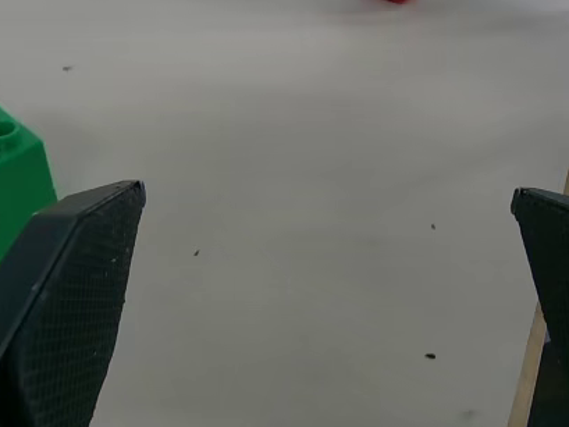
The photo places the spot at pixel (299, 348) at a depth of 16 cm.
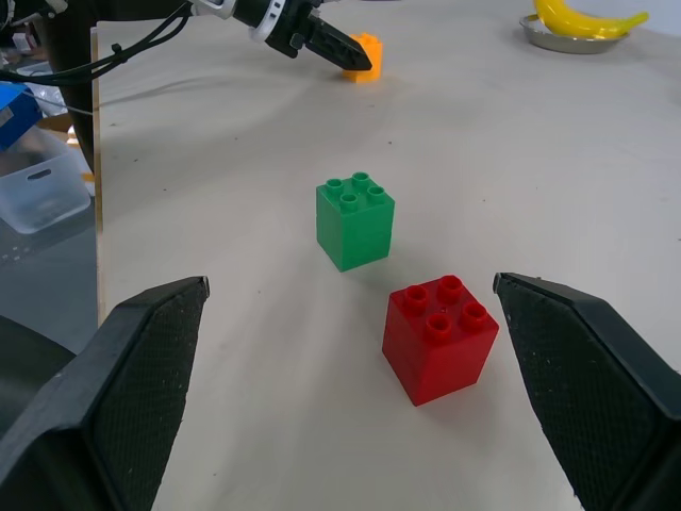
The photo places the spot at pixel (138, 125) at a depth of 36 cm.
